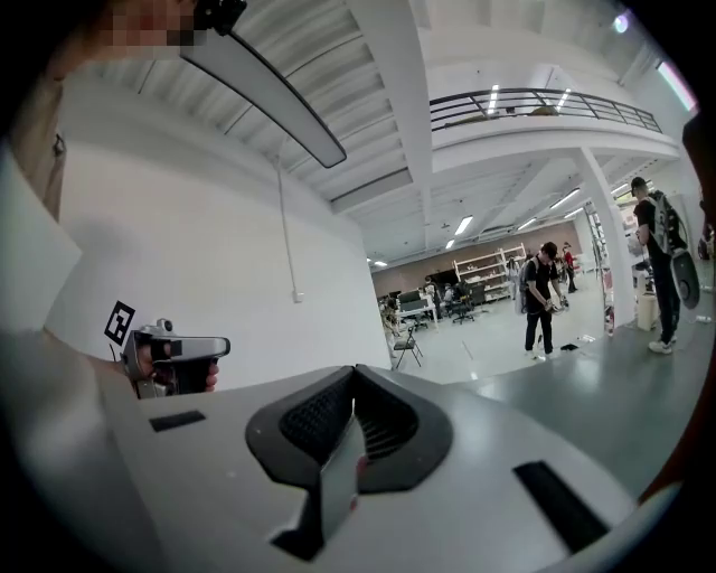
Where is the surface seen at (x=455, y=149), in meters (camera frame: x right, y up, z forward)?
(1.131, 1.556, 1.493)

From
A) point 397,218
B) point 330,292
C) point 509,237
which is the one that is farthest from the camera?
point 509,237

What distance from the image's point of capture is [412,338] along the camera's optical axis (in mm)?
3291

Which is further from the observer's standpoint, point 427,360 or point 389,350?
point 389,350

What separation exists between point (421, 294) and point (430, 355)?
2075 mm

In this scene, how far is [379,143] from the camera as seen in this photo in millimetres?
1401

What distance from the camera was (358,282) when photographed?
8.153 feet

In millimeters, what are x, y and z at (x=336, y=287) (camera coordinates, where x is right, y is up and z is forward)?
(-244, -38, 1868)

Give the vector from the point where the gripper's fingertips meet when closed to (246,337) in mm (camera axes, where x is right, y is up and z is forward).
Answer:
(-611, -246, 712)

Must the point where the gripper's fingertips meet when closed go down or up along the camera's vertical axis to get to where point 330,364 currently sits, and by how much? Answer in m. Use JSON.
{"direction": "down", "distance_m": 0.670}

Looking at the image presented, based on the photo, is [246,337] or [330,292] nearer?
[246,337]

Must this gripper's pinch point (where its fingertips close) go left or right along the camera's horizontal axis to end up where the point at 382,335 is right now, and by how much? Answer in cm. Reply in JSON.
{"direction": "right", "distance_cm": 42.7}

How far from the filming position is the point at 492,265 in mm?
4604

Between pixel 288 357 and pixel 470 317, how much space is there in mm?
5423

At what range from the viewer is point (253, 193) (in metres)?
1.05

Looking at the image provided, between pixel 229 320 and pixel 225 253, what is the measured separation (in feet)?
1.24

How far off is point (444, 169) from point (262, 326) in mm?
2279

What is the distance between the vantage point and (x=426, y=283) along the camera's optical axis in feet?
16.88

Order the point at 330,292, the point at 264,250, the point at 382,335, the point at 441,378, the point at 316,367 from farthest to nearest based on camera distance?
the point at 382,335 > the point at 441,378 > the point at 330,292 > the point at 316,367 > the point at 264,250

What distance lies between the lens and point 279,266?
3.842 ft

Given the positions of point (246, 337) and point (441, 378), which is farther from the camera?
point (441, 378)

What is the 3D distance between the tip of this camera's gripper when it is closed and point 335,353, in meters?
1.56

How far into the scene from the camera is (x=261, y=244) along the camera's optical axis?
1062mm

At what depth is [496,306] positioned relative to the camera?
4996 mm

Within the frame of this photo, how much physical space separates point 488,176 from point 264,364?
3739 millimetres

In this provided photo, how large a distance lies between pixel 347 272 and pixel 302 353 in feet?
4.14

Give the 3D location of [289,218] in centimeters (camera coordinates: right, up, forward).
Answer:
(-61.0, 57.5, 138.5)
